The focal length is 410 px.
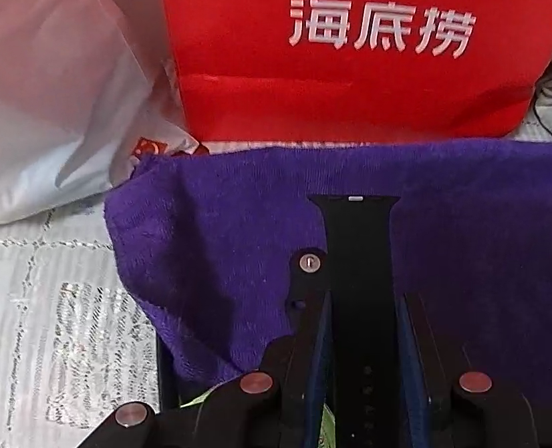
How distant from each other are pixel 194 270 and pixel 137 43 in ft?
0.45

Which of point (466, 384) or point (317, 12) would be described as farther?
point (317, 12)

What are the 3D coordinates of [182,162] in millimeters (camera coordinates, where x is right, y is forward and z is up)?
(-49, 205, 30)

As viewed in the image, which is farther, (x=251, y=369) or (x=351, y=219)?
(x=251, y=369)

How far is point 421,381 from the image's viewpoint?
0.08 meters

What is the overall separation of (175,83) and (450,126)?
0.18 meters

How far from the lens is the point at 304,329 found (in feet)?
0.34

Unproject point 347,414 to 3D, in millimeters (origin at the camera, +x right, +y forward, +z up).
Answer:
(19, 114, -58)

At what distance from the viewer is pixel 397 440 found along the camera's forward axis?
4.30 inches

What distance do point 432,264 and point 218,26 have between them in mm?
168

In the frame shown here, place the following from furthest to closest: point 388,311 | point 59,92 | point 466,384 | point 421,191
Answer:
point 421,191 → point 59,92 → point 388,311 → point 466,384

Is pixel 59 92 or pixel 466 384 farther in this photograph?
pixel 59 92

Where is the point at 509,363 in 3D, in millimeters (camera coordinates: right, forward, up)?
(114, 175, -74)

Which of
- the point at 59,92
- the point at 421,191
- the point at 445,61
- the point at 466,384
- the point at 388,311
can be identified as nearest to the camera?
the point at 466,384

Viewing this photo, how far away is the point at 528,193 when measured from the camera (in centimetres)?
22.5

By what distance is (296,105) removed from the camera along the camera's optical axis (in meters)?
0.23

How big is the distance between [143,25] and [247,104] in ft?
0.28

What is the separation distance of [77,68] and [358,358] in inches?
7.18

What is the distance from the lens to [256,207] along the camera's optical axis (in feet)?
0.69

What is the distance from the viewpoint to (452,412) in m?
0.07

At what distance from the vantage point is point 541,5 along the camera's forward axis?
0.528 ft

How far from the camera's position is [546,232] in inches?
8.47

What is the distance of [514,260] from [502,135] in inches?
3.82
